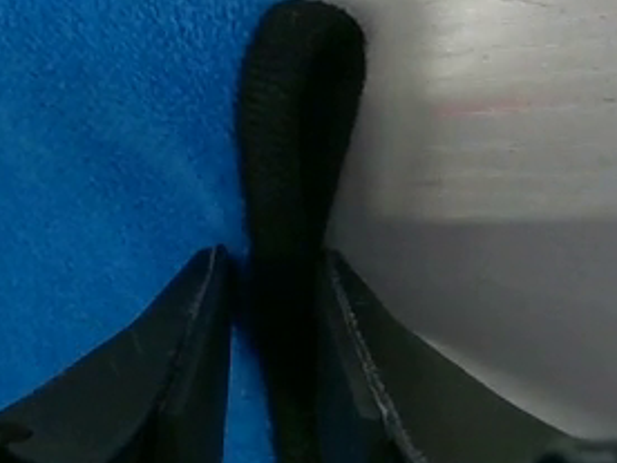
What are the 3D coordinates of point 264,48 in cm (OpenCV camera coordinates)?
(-0.6, -2.5, 12.0)

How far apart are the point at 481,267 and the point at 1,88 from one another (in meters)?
0.092

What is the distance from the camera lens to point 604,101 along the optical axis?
0.114 metres

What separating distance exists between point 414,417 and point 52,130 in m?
0.102

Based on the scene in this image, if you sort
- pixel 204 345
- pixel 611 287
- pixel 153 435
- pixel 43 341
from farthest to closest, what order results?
1. pixel 43 341
2. pixel 611 287
3. pixel 204 345
4. pixel 153 435

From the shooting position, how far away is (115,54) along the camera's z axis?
138 mm

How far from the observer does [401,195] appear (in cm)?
13.7

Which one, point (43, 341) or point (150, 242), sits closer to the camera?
point (150, 242)

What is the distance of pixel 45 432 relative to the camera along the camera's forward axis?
7.5cm

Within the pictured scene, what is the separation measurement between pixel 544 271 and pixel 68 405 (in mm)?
74

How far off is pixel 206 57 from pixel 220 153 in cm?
1.6

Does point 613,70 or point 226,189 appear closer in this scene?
point 613,70

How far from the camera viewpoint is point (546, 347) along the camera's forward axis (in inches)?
5.32

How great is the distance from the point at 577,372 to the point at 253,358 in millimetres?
51

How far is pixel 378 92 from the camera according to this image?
13.1 centimetres

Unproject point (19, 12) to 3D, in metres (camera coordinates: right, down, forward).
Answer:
(-0.049, -0.037, 0.145)

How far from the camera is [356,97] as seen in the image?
13.0 centimetres

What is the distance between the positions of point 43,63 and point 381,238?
0.213 ft

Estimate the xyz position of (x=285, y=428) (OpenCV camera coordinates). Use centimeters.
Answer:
(-0.4, 3.3, 15.1)

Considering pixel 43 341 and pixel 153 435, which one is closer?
pixel 153 435

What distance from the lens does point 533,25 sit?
11.4 centimetres

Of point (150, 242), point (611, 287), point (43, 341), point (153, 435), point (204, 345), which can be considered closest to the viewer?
point (153, 435)

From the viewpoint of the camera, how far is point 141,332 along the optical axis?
0.343 feet
